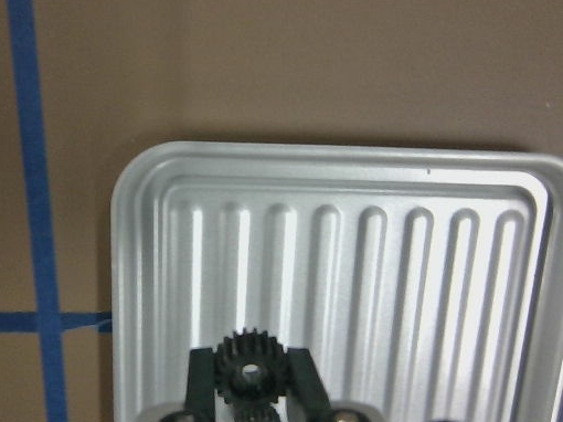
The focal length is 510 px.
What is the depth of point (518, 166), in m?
0.21
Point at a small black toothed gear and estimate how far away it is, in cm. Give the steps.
Location: (250, 359)
Edge pixels: (215, 367), (287, 367)
Size in pixels = 287 − 215 = 72 px
Physical size ≈ 2.1 cm
Distance from the camera = focal length × physical size ÷ size in pixels = 510 × 2.1 ÷ 72 = 14.9 cm
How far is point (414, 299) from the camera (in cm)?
22.8
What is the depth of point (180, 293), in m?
0.22
